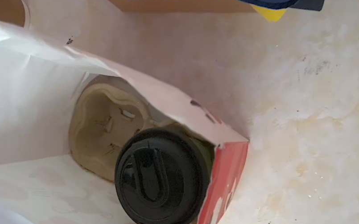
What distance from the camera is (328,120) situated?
346mm

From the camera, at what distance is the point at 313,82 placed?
1.155ft

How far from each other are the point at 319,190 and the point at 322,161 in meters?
0.03

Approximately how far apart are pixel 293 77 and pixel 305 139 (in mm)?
68

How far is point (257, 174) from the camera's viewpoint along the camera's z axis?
36.4 cm

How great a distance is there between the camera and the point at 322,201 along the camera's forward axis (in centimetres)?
34.4

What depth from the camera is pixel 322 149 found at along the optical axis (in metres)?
0.35

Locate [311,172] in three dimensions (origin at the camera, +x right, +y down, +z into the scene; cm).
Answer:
(15.1, 6.6, 34.8)

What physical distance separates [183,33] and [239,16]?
0.07 meters

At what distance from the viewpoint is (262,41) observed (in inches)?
14.55

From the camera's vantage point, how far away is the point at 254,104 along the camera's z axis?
0.37m

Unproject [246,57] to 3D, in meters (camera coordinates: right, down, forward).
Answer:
(0.079, -0.058, 0.374)

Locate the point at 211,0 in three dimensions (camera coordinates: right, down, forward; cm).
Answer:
(3.4, -10.9, 34.4)

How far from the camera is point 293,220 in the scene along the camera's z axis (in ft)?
1.15

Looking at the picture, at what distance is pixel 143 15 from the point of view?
414mm

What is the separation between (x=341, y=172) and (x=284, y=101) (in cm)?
9.7
